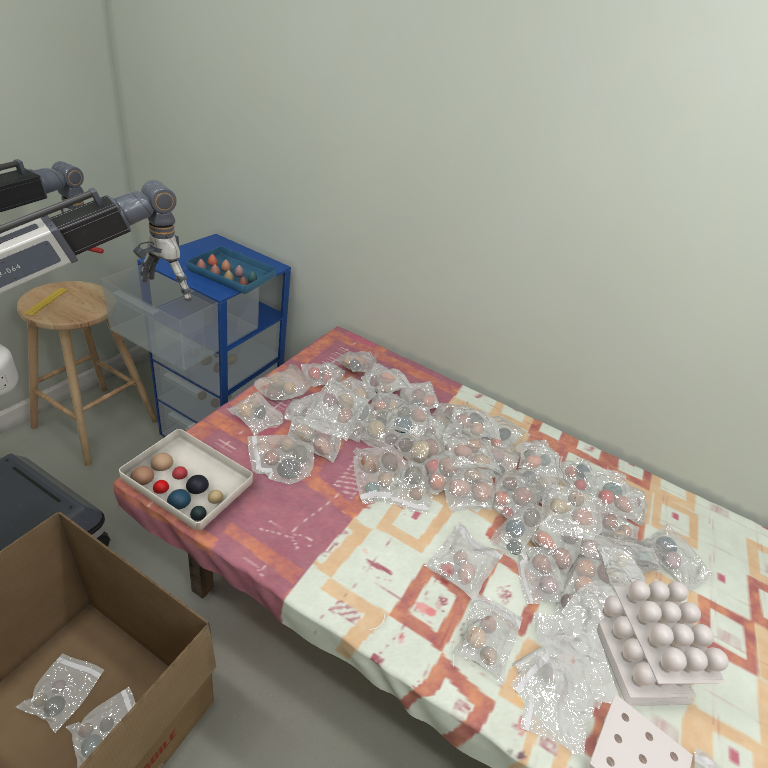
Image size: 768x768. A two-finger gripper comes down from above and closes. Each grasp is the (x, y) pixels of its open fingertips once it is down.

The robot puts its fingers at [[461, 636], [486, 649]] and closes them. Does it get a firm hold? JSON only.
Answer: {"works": true}

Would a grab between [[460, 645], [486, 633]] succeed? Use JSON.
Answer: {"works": true}

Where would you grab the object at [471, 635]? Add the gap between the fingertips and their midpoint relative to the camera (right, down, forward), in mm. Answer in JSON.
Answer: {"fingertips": [[462, 630], [486, 651]], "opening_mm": 61, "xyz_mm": [191, 542, 1041]}

